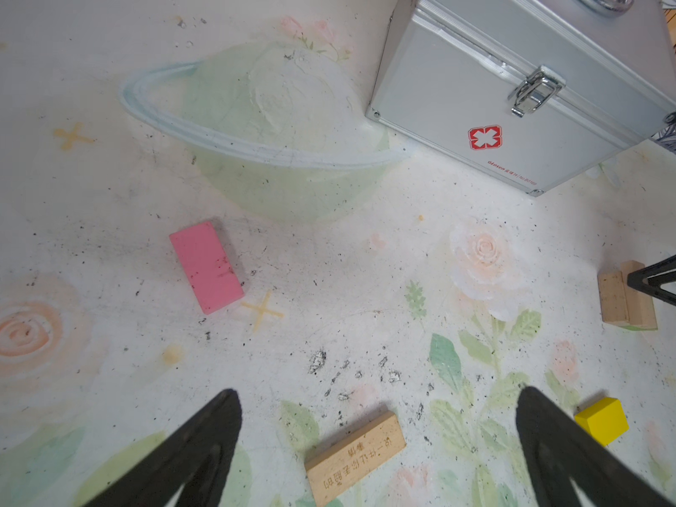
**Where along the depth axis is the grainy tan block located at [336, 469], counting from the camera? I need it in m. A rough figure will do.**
0.21

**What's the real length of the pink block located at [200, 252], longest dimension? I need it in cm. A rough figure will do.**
6

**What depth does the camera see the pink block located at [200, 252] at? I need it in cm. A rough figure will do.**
21

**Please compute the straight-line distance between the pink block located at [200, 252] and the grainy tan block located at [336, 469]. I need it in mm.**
178

